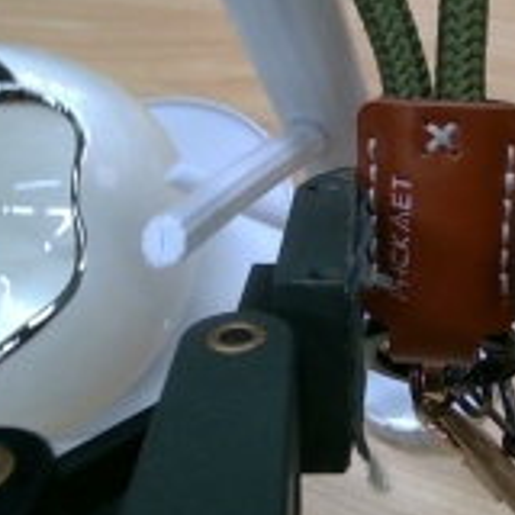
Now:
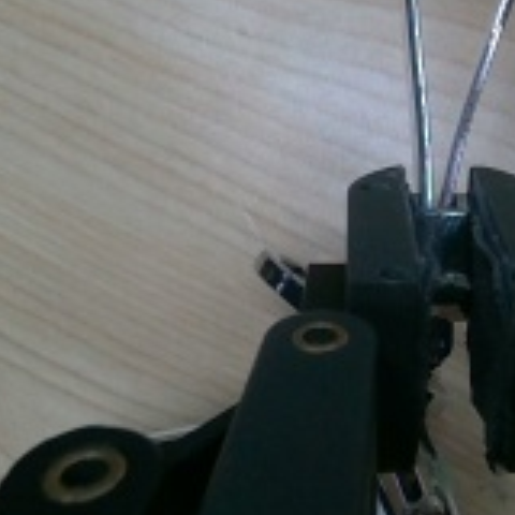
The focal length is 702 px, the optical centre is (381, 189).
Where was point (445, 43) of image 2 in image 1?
out of view
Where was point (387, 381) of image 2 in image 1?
on the gripper
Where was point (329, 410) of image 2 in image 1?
on the gripper
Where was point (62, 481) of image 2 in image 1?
on the gripper
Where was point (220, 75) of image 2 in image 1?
out of view
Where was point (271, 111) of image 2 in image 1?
out of view
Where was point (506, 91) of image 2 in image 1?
out of view
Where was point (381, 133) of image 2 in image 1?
out of view
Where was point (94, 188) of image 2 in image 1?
out of view
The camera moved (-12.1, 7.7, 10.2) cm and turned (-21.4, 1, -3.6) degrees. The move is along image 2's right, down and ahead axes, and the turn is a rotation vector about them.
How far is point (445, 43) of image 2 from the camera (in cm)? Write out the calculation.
Same point in image 1: out of view, so can't triangulate
Depth ≈ 15.2 cm
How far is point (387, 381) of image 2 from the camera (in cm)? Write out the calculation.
Same point in image 1: it moves with the camera, so can't triangulate
Depth ≈ 7.9 cm
